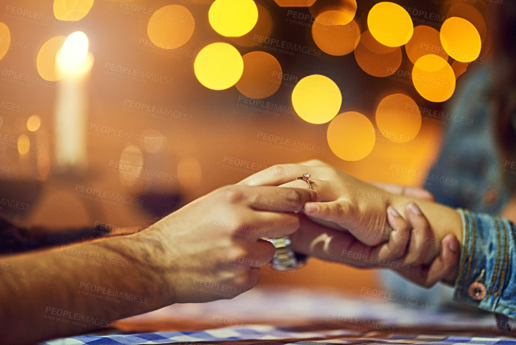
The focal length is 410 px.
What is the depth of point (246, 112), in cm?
71.1
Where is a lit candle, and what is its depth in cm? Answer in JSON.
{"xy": [71, 102], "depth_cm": 50.3}
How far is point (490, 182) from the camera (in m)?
0.421
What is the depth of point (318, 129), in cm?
74.9
